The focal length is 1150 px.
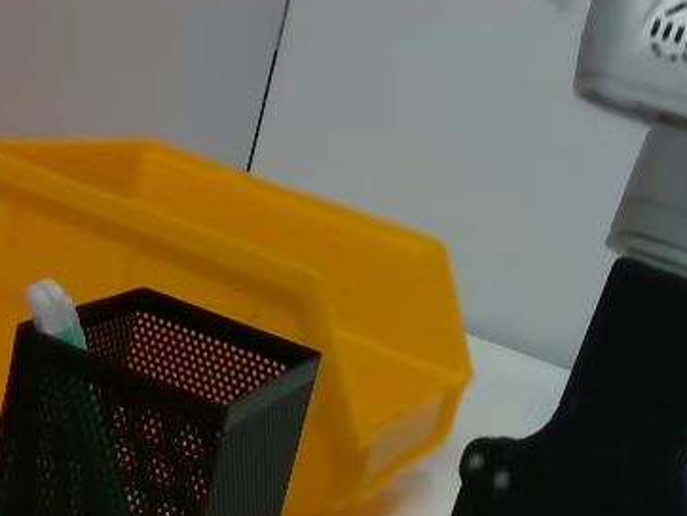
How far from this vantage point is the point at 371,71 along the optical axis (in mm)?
917

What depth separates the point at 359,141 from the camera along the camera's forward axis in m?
0.93

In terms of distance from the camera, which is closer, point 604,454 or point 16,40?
point 604,454

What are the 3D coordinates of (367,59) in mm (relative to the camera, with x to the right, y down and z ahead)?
(19, -157, 917)

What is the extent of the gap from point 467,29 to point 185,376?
0.54 metres

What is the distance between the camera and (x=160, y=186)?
2.040ft

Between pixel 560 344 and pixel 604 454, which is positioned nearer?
pixel 604 454

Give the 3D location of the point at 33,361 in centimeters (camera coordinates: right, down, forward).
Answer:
(-8.9, 3.0, 33.8)

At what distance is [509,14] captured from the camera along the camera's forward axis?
0.86m

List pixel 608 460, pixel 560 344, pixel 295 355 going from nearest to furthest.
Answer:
pixel 608 460 < pixel 295 355 < pixel 560 344

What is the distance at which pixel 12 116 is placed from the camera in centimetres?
65.2

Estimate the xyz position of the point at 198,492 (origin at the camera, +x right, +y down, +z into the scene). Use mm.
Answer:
(-41, 67, 330)

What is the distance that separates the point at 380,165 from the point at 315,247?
34.8 centimetres

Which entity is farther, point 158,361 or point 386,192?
point 386,192

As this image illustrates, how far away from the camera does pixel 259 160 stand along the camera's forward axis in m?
0.97

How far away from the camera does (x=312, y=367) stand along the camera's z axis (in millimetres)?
376

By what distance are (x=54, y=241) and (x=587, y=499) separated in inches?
10.76

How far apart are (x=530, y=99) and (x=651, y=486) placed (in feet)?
1.93

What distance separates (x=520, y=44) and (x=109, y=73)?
0.31m

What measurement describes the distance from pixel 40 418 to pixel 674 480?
181mm

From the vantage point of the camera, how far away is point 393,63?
908 mm

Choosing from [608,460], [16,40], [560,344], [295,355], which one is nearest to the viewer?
[608,460]

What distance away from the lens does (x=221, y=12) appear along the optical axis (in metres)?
0.84
